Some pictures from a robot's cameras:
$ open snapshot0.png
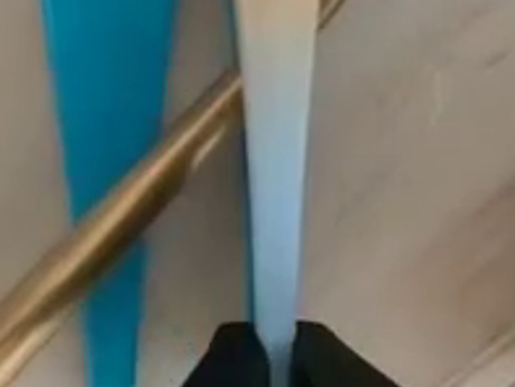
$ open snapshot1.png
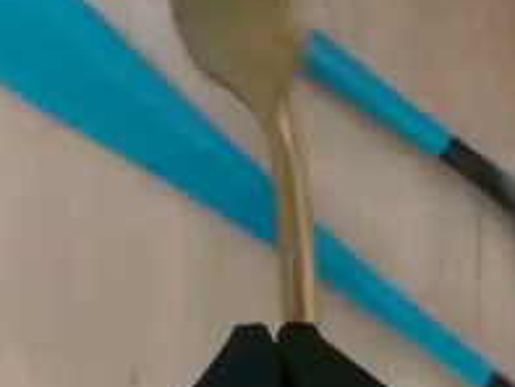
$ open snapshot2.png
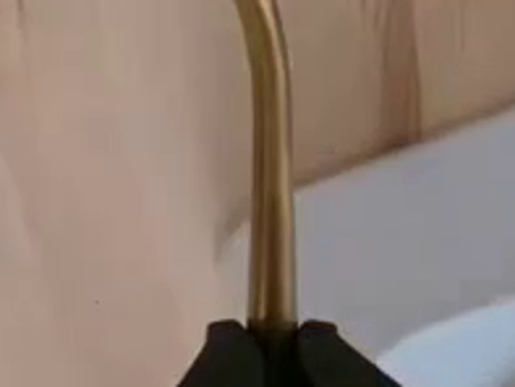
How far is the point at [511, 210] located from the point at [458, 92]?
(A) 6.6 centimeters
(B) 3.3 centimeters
B
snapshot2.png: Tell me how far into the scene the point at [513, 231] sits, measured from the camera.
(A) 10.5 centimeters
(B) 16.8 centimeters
B
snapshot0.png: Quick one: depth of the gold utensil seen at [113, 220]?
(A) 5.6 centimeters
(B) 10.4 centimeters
B
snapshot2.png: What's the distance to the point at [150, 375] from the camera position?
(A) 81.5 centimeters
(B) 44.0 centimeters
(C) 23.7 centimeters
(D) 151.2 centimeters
C
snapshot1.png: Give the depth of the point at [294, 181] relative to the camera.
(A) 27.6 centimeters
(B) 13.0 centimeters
B
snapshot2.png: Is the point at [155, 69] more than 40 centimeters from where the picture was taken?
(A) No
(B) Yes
A
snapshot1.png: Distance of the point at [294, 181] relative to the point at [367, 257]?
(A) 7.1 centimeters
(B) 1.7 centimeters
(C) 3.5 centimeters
B
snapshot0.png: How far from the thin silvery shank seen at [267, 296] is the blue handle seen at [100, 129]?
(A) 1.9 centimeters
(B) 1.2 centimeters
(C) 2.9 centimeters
C
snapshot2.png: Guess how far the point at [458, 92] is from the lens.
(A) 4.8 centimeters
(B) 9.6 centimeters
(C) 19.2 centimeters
C
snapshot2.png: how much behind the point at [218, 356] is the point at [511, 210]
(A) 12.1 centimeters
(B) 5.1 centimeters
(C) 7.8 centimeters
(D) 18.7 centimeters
C
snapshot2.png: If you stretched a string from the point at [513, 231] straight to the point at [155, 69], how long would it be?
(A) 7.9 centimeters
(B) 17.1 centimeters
A
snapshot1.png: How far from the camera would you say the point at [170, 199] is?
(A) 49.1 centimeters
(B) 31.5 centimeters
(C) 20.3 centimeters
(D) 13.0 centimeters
D
